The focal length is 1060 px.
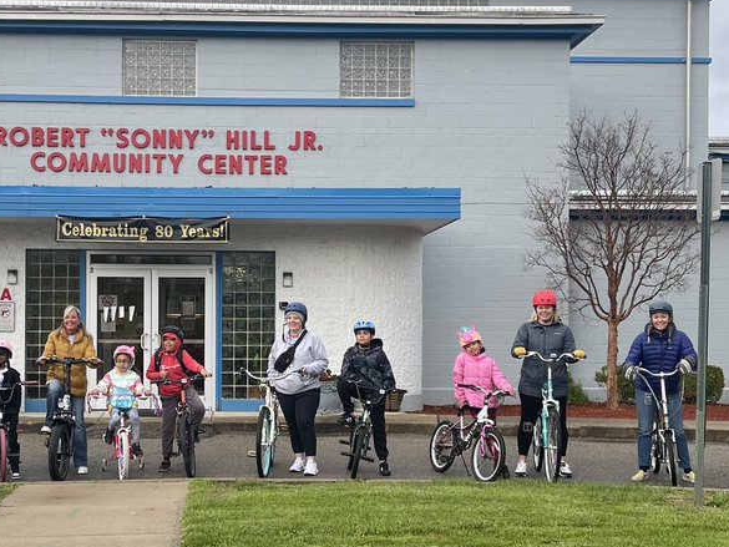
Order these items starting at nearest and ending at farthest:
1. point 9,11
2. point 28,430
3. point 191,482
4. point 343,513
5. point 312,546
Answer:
point 312,546 → point 343,513 → point 191,482 → point 28,430 → point 9,11

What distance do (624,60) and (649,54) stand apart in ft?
2.17

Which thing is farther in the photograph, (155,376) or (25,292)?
(25,292)

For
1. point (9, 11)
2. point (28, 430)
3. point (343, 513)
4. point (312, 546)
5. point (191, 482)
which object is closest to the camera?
point (312, 546)

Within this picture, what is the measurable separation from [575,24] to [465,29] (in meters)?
2.07

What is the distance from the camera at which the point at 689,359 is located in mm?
11259

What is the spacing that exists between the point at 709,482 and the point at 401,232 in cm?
786

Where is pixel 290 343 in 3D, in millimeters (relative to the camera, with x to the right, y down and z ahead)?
(-795, 751, 11331)

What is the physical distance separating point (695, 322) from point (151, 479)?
46.5 feet

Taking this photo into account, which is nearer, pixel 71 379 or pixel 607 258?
pixel 71 379

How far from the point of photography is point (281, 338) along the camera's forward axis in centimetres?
1162

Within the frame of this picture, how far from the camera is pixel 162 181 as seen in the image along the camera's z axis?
19.8m

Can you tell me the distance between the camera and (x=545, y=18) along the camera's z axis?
20.8 metres

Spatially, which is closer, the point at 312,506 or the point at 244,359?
the point at 312,506

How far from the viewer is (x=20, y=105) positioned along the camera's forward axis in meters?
19.2

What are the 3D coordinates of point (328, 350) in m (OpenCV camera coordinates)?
(-0.65, 1.36, 18.56)

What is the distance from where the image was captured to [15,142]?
19180 millimetres

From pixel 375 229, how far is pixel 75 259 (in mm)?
5156

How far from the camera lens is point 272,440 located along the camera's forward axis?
1118 centimetres

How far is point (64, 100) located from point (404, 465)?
34.7 ft

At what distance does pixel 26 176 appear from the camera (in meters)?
19.1

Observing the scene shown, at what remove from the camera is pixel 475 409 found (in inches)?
450

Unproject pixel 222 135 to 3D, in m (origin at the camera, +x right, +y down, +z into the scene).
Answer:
(-2.71, -2.62, 20.05)
